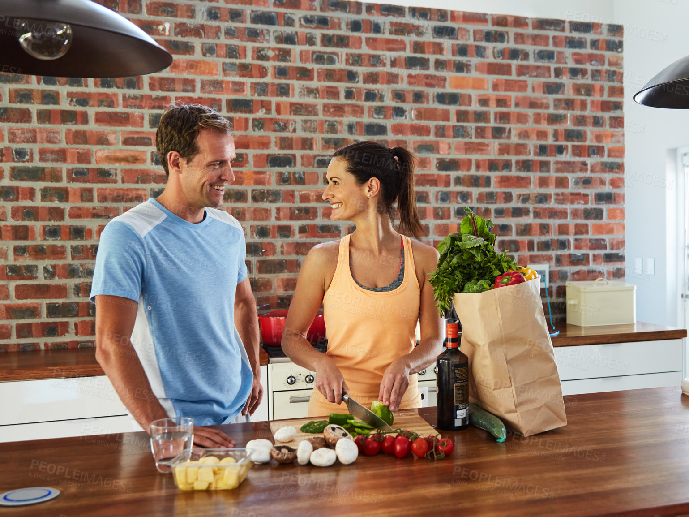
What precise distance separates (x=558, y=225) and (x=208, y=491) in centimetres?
296

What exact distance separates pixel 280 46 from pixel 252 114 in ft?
1.31

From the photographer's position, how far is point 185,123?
5.91 feet

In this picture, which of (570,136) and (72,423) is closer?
(72,423)

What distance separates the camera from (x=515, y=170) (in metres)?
3.49

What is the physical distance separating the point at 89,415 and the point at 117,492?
152cm

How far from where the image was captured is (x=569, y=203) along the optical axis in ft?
11.7

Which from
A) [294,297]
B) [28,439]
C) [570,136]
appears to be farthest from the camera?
[570,136]

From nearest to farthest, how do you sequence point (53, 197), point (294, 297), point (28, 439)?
point (294, 297) → point (28, 439) → point (53, 197)

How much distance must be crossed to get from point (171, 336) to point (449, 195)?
83.5 inches

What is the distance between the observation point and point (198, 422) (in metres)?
1.72

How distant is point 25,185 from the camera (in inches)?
112

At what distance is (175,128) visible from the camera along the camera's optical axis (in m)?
1.81

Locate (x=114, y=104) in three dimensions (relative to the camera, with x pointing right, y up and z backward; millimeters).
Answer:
(-1154, 774, -2948)

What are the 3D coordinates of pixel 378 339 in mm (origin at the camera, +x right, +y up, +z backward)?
(106, -257, -1849)

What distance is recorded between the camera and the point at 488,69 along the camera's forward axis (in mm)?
3426

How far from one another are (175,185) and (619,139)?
2952mm

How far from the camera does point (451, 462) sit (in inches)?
50.2

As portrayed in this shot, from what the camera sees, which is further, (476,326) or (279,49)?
(279,49)

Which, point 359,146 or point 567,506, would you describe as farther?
point 359,146

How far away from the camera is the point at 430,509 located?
104cm

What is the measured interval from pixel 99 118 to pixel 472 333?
2313 mm

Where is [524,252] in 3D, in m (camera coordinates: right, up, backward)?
(1.08, 0.04, -3.51)
